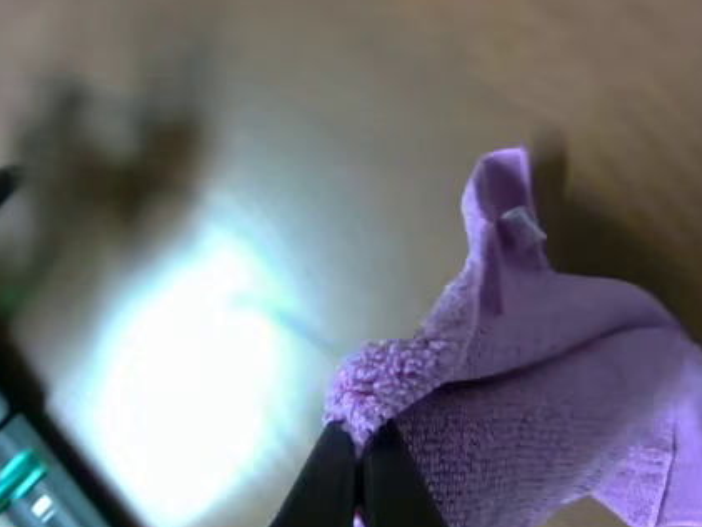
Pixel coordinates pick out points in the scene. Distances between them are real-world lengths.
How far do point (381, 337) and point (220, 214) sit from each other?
0.14 metres

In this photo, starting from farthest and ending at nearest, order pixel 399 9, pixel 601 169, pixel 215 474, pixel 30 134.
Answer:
pixel 30 134 > pixel 215 474 > pixel 399 9 > pixel 601 169

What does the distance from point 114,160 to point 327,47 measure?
0.17 meters

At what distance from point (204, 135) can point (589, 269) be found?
0.879 feet

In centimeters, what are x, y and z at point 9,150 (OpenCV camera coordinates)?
(-25.4, -8.4, 40.2)

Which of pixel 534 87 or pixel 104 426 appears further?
pixel 104 426

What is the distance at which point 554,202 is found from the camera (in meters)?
0.33

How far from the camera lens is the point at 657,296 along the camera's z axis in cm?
32.3

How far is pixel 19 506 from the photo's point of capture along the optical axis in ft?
1.23

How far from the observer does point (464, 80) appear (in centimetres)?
34.3

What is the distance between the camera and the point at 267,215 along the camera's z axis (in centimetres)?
36.6

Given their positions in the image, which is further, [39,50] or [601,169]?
[39,50]

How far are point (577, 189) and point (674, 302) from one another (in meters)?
0.09

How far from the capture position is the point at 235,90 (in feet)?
1.21

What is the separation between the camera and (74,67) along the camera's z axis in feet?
1.28

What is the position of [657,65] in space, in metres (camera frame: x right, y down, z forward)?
(0.186, -0.119, 0.323)

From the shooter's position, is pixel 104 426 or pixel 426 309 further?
pixel 104 426

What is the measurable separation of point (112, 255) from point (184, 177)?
0.08 meters

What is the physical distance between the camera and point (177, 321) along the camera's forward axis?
1.240 ft

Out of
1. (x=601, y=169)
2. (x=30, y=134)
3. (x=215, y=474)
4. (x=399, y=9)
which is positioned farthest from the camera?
(x=30, y=134)

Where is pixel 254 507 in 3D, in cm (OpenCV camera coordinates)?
(-6.6, 16.7, 36.9)

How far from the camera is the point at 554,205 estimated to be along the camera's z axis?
1.095 feet

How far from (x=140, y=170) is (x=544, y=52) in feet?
0.92
